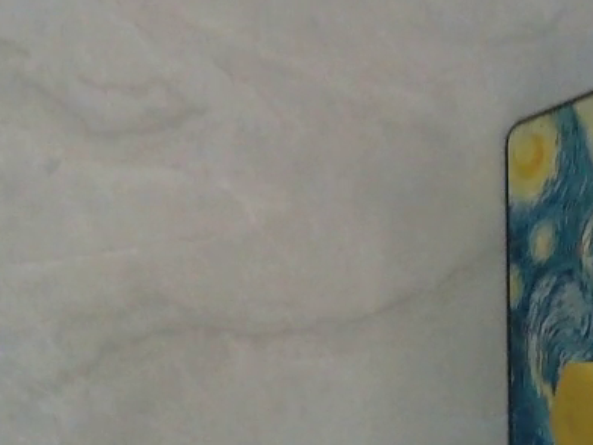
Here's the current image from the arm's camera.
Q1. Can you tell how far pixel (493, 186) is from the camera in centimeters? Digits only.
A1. 35.8

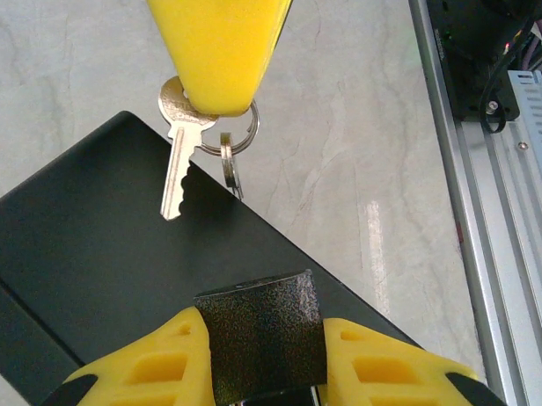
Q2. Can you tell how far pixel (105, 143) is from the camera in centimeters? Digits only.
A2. 12.7

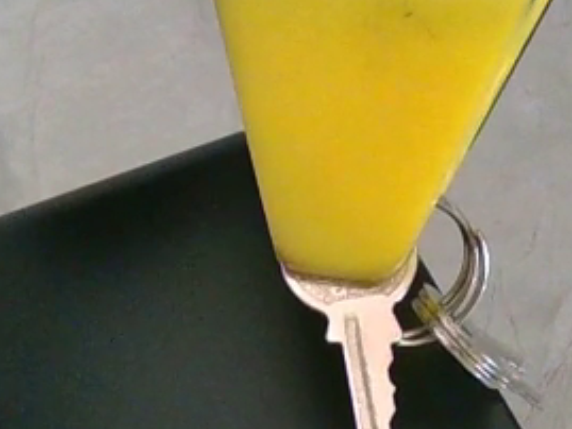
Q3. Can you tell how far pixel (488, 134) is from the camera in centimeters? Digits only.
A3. 36.9

